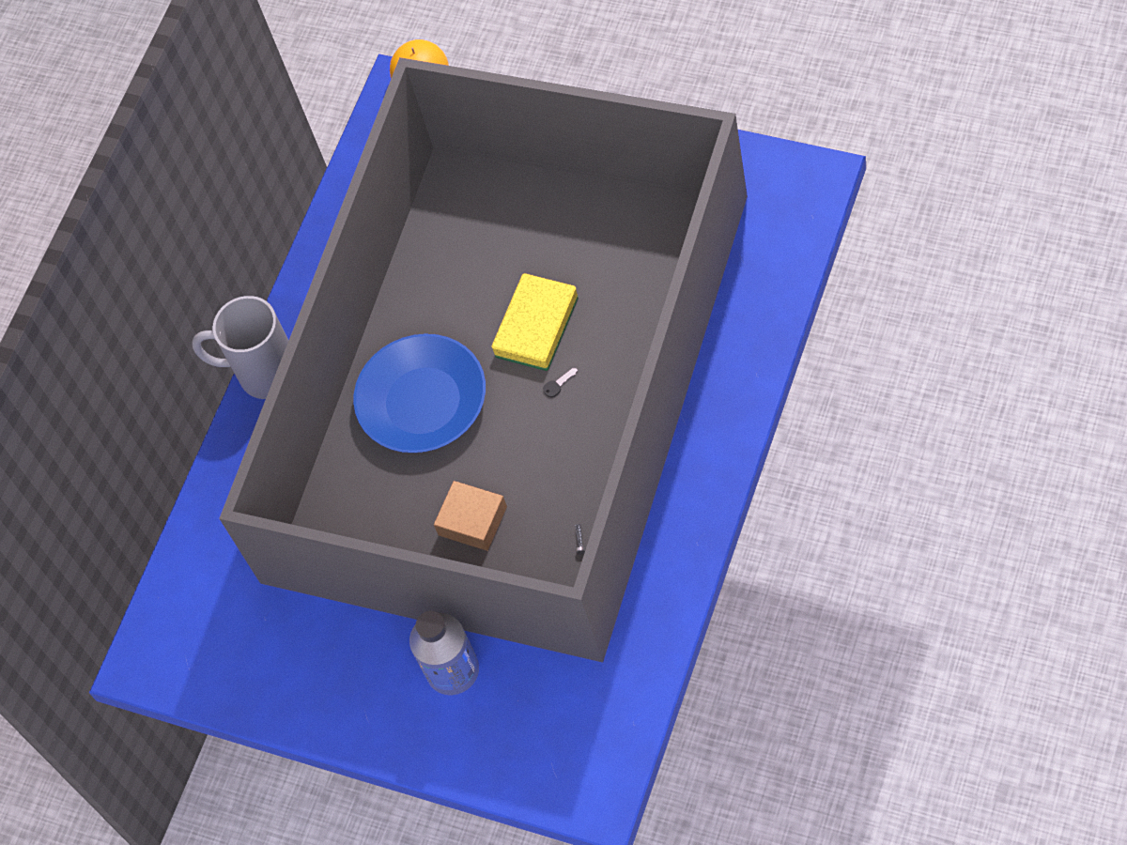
- How far does the camera sit from the bottle at (x=443, y=652)?
A) 1.31m B) 2.50m C) 4.79m D) 9.15m
- B
- Find the depth of the mug at (x=247, y=343).
A) 2.80m B) 1.65m
- A
- Depth reading at the key at (x=557, y=384)?
A) 2.74m B) 5.31m C) 10.31m D) 1.41m
- A
- how far is it the surface at (x=615, y=314) to the mug at (x=247, y=343)
A) 0.10m B) 0.21m C) 0.43m
- C
- Determine the additional camera distance of the surface at (x=743, y=783) over the surface at (x=404, y=346).
A) 0.97m B) 0.49m
- B
- Could you estimate how far the plate at (x=419, y=392) is from the camera?
A) 2.76m B) 4.32m C) 1.76m
- A
